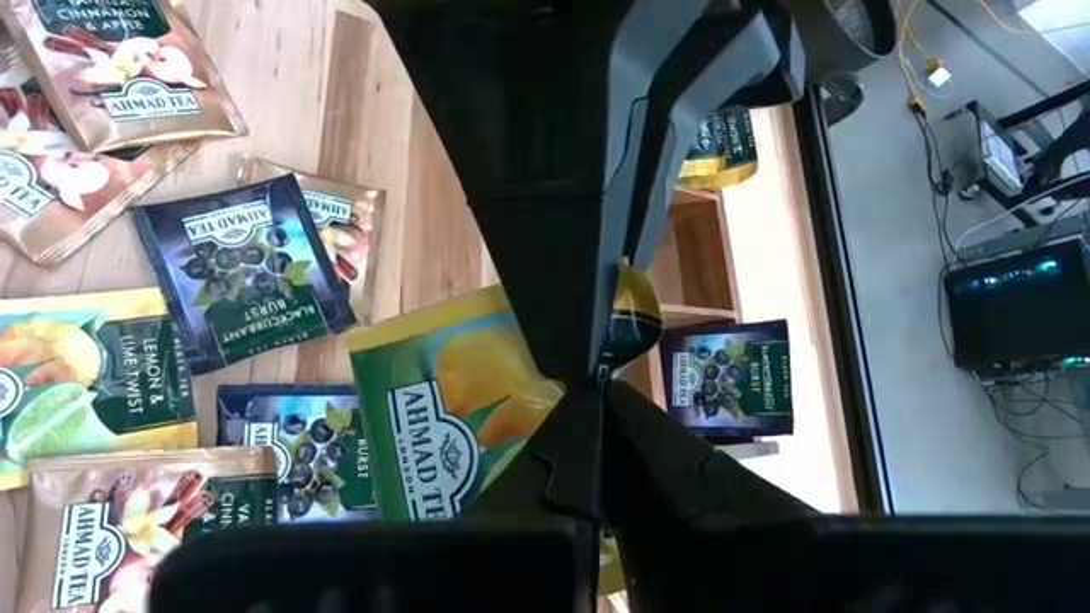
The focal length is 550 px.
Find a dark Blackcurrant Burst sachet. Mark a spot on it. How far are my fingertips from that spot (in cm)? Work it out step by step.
Where the fingertips would meet: at (609, 400), depth ~ 10.9 cm
Dark Blackcurrant Burst sachet: at (256, 295), depth ~ 23.1 cm
Forward = object depth - fingertip depth = 23.1 - 10.9 = 12.2 cm
Right of the fingertips ~ -13.7 cm
Down from the fingertips ~ -2.3 cm
Straight-line distance = sqrt(forward**2 + right**2 + down**2) = sqrt(12.2**2 + (-13.7)**2 + (-2.3)**2) = 18.5 cm
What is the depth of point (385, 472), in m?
0.12
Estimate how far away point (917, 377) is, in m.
2.17
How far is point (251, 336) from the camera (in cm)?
22.6
